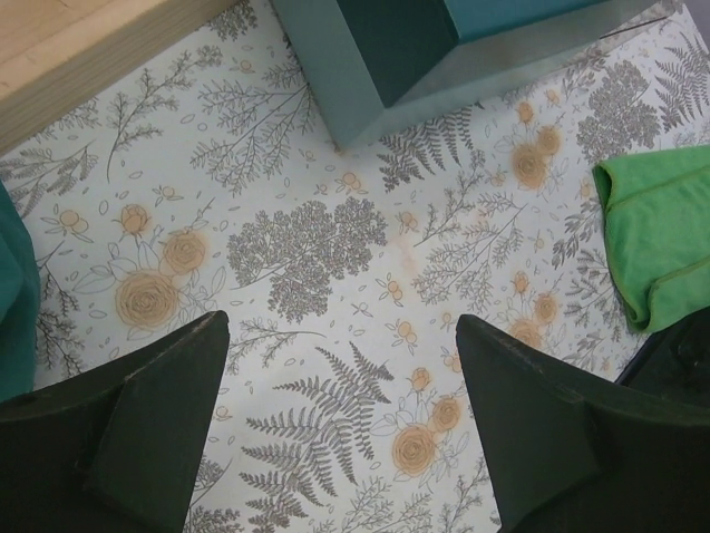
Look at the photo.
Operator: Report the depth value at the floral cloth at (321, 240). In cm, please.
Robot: 34.3 cm
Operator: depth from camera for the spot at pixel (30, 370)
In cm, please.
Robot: 19.8 cm
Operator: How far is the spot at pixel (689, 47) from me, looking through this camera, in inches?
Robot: 22.1 in
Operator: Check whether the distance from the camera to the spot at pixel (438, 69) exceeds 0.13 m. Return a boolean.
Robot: True
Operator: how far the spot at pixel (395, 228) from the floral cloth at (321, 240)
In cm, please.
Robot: 6.7 cm
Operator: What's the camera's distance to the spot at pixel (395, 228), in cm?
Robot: 37.0 cm
